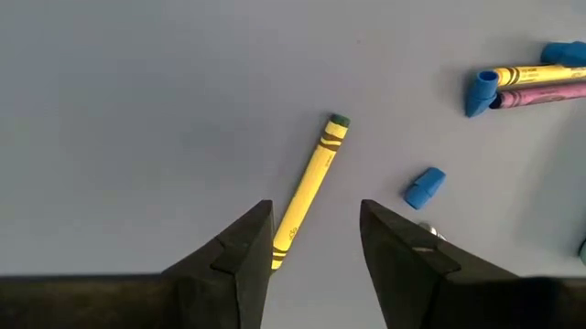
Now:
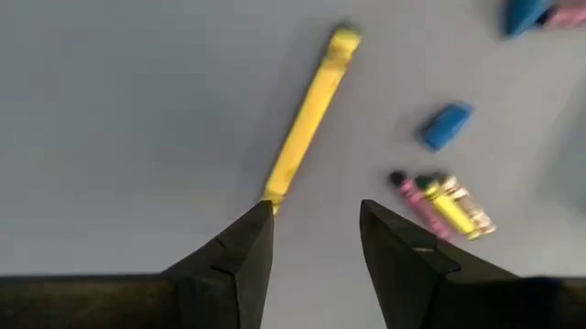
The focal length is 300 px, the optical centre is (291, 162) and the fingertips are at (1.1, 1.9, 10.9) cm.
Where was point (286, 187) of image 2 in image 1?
[289, 244]
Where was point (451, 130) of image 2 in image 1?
[429, 191]
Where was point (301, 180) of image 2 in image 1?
[302, 238]
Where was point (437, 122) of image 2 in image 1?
[416, 185]
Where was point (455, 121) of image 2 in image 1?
[432, 183]
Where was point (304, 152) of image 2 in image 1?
[305, 213]
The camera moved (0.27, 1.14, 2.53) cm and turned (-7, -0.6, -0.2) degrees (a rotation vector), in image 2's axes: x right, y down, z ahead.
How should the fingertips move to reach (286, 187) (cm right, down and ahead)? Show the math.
Same point in image 1: (289, 244)
Lens distortion: small
With the camera's turn undone = (289, 244) rotated by (7, 0.6, 0.2) degrees = (292, 206)
Shift in y = 206 - 187 = 19 px
Pixels from centre = 206 - 162 = 44 px
Depth = (focal length * move down - pixels from centre * move ahead) / shift = (300 * 1.14 - 44 * 2.53) / 19 = (342 - 111.32) / 19 = 230.68 / 19 = 12.1 cm
Right of the camera = (x - centre x) * depth / focal length = (286 - 291) * 12.1 / 300 = -0.2 cm
Down from the camera = (y - centre y) * depth / focal length = (187 - 162) * 12.1 / 300 = 1.0 cm
Offset = (right, down, depth) - fingertips = (-0.2, 1.0, 12.1) - (1.1, 1.9, 10.9) = (-1.3, -0.9, 1.2) cm
Is that point where the fingertips would close? maybe
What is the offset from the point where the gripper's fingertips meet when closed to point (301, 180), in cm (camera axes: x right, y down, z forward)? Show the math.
Same point in image 1: (302, 238)
Lens distortion: small
With the camera's turn undone = (302, 238) rotated by (7, 0.6, 0.2) degrees = (305, 200)
Shift in y = 200 - 180 = 20 px
Pixels from centre = 200 - 162 = 38 px
Depth = (focal length * move down - pixels from centre * move ahead) / shift = (300 * 1.14 - 38 * 2.53) / 20 = (342 - 96.14) / 20 = 245.86 / 20 = 12.3 cm
Right of the camera = (x - centre x) * depth / focal length = (301 - 291) * 12.3 / 300 = 0.4 cm
Down from the camera = (y - centre y) * depth / focal length = (180 - 162) * 12.3 / 300 = 0.7 cm
Offset = (right, down, depth) - fingertips = (0.4, 0.7, 12.3) - (1.1, 1.9, 10.9) = (-0.7, -1.2, 1.4) cm
Is that point where the fingertips would close? no
